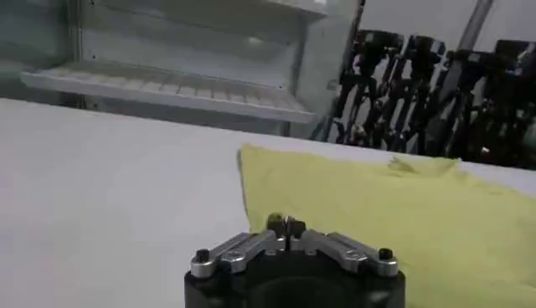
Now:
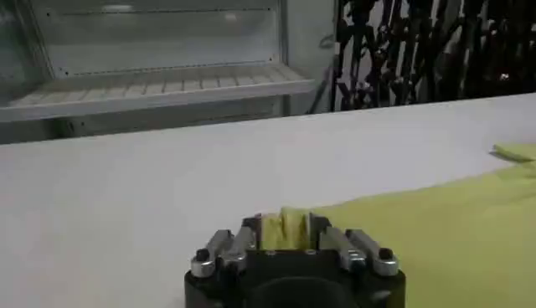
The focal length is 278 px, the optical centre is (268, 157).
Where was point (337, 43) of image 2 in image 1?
[340, 87]
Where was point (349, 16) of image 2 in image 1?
[357, 66]
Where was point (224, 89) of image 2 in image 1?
[232, 103]
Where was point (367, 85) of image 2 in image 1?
[361, 130]
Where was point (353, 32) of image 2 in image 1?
[357, 80]
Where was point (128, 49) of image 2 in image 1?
[155, 49]
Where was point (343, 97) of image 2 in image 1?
[339, 136]
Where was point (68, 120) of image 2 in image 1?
[83, 100]
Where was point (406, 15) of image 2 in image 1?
[408, 77]
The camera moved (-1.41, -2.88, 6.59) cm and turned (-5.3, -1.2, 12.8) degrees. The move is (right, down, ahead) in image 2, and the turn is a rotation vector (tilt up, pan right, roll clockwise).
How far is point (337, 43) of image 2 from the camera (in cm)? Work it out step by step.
Match in image 1: (340, 87)
Lens distortion: small
Corrected for the turn = (340, 87) rotated by (5.3, 1.2, -12.8) degrees = (328, 43)
Disparity in x = 328 - 337 = -9 px, too small to triangulate
Estimated depth ≈ 78.3 cm
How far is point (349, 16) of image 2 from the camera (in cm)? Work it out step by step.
Match in image 1: (357, 66)
Lens distortion: small
Corrected for the turn = (357, 66) rotated by (5.3, 1.2, -12.8) degrees = (341, 17)
Disparity in x = 341 - 349 = -8 px, too small to triangulate
Estimated depth ≈ 105.3 cm
